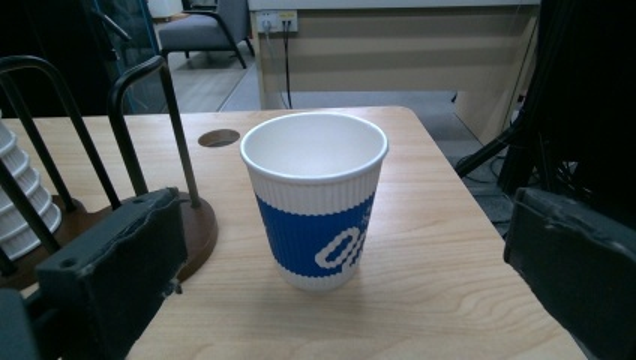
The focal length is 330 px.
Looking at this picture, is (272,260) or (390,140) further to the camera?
(390,140)

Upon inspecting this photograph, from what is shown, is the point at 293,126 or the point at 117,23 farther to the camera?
the point at 117,23

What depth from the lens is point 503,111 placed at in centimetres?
156.4

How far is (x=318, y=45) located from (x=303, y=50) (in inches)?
2.70

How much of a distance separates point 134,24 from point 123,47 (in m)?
0.197

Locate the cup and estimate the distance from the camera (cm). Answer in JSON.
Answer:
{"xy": [314, 197], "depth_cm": 15.4}

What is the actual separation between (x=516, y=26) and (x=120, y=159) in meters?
1.611

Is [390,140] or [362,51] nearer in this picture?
[390,140]

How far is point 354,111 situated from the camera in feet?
1.490

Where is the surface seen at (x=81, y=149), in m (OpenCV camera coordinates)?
(-0.275, -0.036, 0.378)

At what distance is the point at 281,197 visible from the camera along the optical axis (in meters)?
0.159

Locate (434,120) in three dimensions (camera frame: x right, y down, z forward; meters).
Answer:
(0.725, -0.364, 2.015)

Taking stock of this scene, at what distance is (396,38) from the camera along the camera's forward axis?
1.413m

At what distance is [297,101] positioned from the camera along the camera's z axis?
169.3 cm

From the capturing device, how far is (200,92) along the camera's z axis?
8.485ft

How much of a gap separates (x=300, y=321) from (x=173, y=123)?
15.5cm

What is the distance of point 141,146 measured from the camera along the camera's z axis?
382mm

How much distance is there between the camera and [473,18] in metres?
1.368
